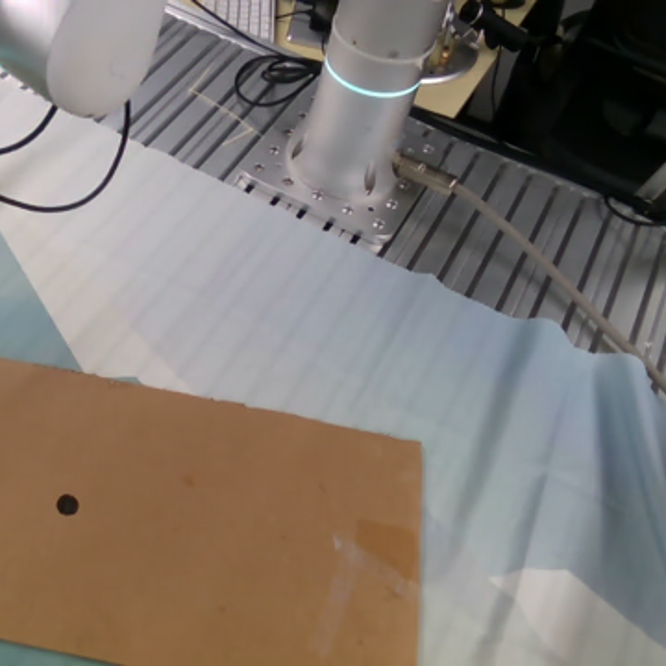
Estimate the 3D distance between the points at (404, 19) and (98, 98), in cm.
47.9
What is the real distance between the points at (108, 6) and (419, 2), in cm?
48.4
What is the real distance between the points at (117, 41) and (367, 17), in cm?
46.7
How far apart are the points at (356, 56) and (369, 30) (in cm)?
3.8
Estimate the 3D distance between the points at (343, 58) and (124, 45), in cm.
48.7
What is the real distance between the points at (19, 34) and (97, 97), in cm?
6.6
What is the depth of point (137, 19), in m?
0.584
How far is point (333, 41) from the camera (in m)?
1.016
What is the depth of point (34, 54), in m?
0.579
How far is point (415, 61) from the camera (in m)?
0.991
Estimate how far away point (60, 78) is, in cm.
57.7
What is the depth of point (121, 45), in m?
0.584
